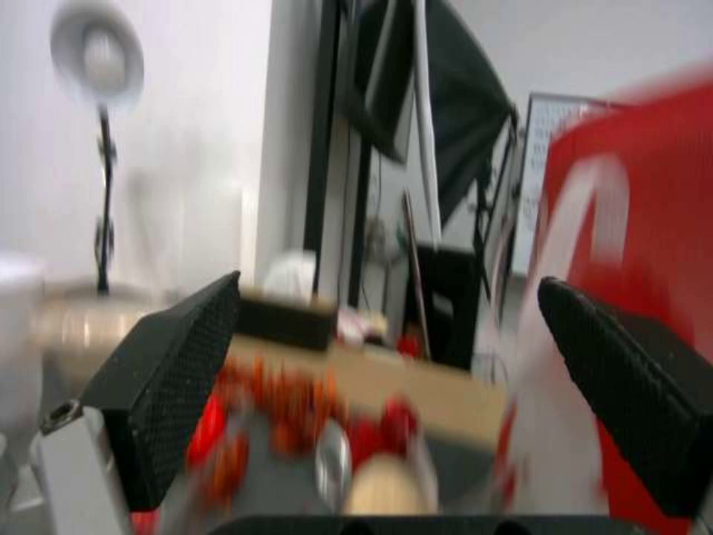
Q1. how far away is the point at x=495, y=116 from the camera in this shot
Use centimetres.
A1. It's roughly 130.3 cm from the lens.

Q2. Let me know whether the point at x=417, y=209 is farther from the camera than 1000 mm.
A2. Yes.

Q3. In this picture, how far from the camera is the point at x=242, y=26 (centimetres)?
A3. That's 79.7 cm.

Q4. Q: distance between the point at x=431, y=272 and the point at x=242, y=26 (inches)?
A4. Around 85.5 in, point to point.

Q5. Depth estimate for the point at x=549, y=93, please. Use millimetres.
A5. Approximately 2297 mm.

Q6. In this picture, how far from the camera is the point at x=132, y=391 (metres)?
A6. It's roughly 0.073 m from the lens.

